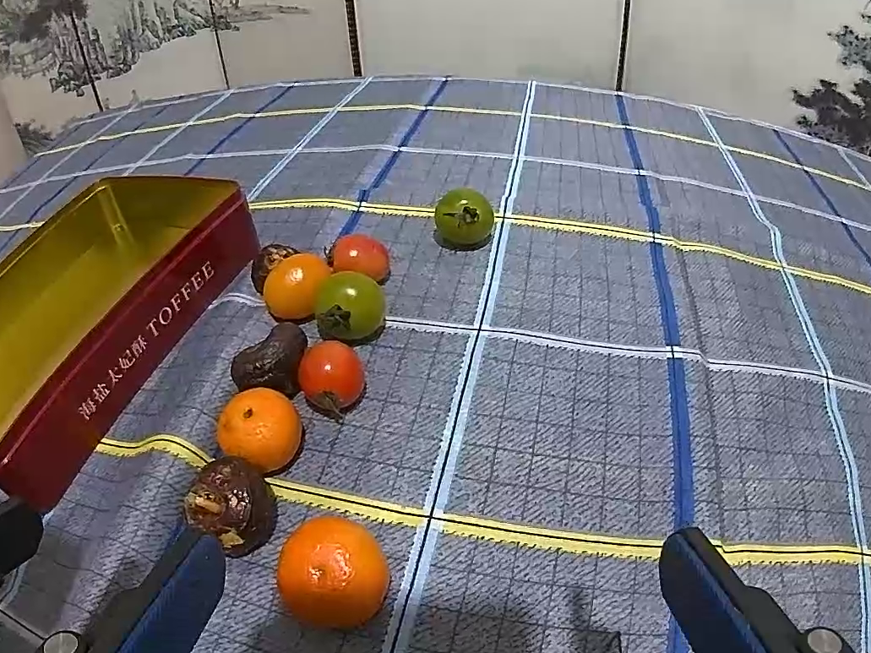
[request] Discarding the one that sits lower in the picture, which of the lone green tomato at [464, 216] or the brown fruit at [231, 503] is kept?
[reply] the lone green tomato
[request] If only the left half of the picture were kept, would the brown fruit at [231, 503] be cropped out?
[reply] no
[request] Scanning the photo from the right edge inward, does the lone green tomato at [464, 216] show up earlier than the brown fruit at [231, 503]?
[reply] yes
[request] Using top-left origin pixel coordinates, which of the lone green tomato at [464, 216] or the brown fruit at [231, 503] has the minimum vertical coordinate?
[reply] the lone green tomato
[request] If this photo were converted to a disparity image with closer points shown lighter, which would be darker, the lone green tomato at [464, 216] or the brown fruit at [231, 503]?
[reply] the lone green tomato
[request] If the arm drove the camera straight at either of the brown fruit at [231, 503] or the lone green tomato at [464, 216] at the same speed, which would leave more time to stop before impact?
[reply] the lone green tomato
